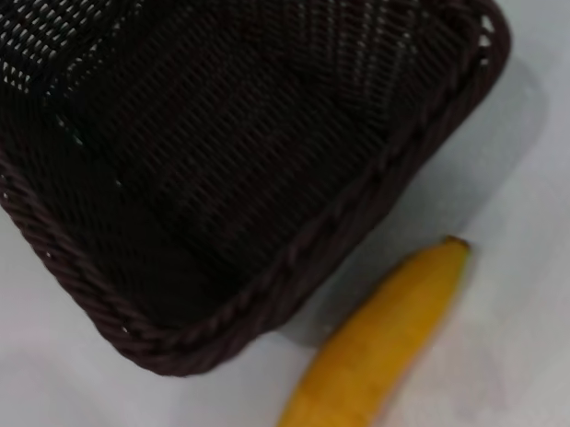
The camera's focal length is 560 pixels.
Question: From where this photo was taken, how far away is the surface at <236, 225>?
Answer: The depth is 0.321 m.

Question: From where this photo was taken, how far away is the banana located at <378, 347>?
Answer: The depth is 0.257 m.

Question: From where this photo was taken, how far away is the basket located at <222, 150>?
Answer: The depth is 0.339 m.

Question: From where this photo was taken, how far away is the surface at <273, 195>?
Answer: The depth is 0.322 m.

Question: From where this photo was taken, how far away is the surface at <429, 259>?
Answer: The depth is 0.275 m.

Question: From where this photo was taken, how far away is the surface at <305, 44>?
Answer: The depth is 0.314 m.

